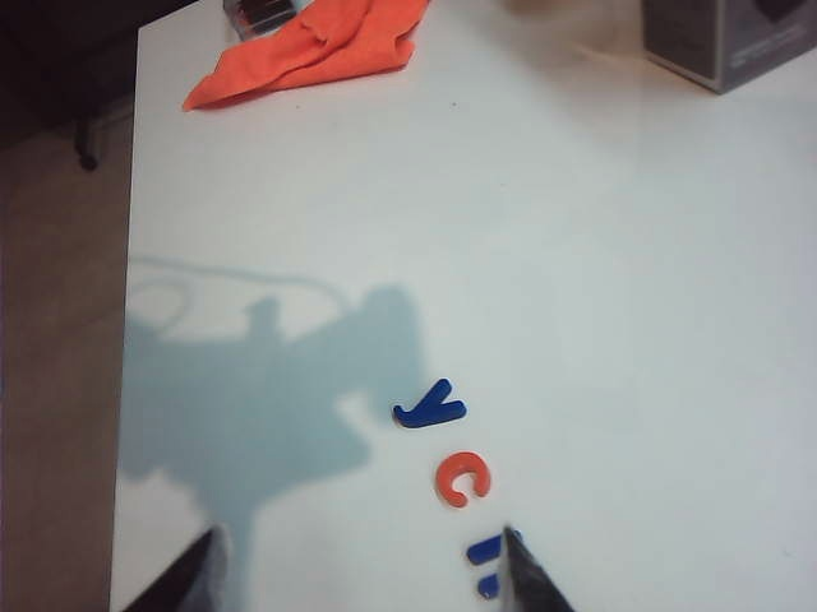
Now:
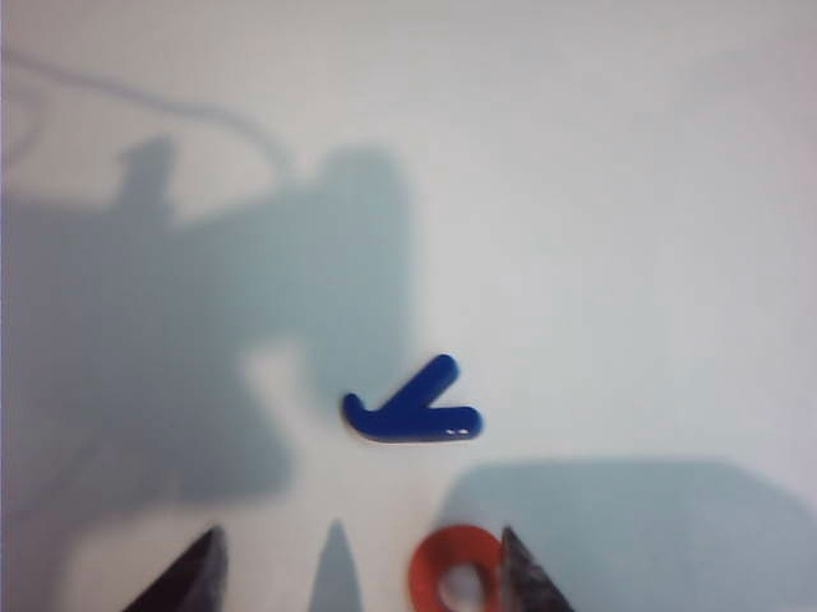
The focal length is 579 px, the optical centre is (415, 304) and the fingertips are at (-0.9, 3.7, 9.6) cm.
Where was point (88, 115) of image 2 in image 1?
[220, 290]
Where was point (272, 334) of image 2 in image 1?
[348, 388]
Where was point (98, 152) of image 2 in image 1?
[230, 309]
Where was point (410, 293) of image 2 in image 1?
[421, 352]
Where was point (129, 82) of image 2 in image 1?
[243, 269]
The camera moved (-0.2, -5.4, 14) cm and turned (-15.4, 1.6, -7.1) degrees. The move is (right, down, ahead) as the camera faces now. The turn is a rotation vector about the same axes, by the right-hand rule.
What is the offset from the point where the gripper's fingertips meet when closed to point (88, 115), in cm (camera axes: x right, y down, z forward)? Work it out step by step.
Same point in image 1: (220, 290)
Lens distortion: small
Corrected for the turn = (220, 290) rotated by (15.4, -1.6, 7.1) degrees = (205, 102)
Parallax in x = 205 - 88 = 117 px
Pixels from centre = 205 - 415 = -210 px
Depth = (focal length · move right - pixels from centre · move ahead) / parallax = (579 · (-0.2) - (-210) · 14) / 117 = (-115.8 - (-2940)) / 117 = 2824.2 / 117 = 24.1 cm
Right of the camera = (x - centre x) · depth / focal length = (88 - 415) · 24.1 / 579 = -13.6 cm
Down from the camera = (y - centre y) · depth / focal length = (115 - 304) · 24.1 / 579 = -7.9 cm
From the fingertips = (right, down, depth) - fingertips = (-13.6, -7.9, 24.1) - (-0.9, 3.7, 9.6) = (-12.7, -11.6, 14.5) cm
Between the fingers? no
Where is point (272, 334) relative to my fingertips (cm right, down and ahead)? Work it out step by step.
Same point in image 1: (348, 388)
Lens distortion: small
Corrected for the turn = (348, 388) rotated by (15.4, -1.6, 7.1) degrees = (331, 222)
Parallax in y = 222 - 334 = -112 px
Pixels from centre = 222 - 304 = -82 px
Depth = (focal length · move down - pixels from centre · move ahead) / parallax = (579 · (-5.4) - (-82) · 14) / (-112) = (-3126.6 - (-1148)) / (-112) = -1978.6 / (-112) = 17.7 cm
Right of the camera = (x - centre x) · depth / focal length = (272 - 415) · 17.7 / 579 = -4.4 cm
Down from the camera = (y - centre y) · depth / focal length = (334 - 304) · 17.7 / 579 = 0.9 cm
From the fingertips = (right, down, depth) - fingertips = (-4.4, 0.9, 17.7) - (-0.9, 3.7, 9.6) = (-3.5, -2.8, 8.1) cm
Between the fingers? no
